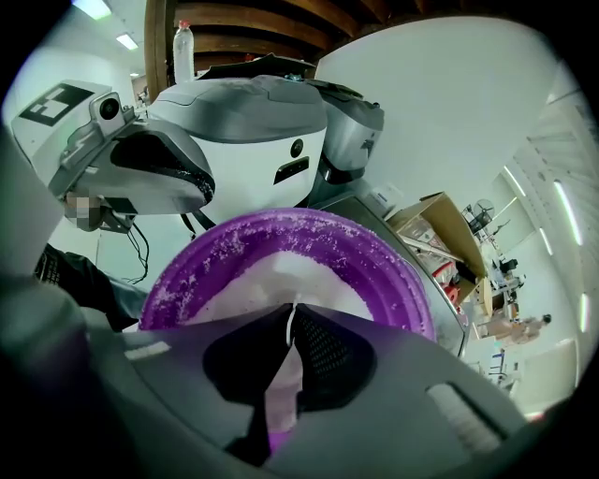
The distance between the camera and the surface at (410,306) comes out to 7.7 cm.
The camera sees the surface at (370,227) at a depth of 33.0 cm.
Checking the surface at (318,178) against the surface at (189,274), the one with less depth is the surface at (189,274).
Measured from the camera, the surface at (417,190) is 87.9 cm away.
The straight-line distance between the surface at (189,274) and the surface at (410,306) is 14.4 cm.
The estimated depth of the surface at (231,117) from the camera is 19.9 cm.
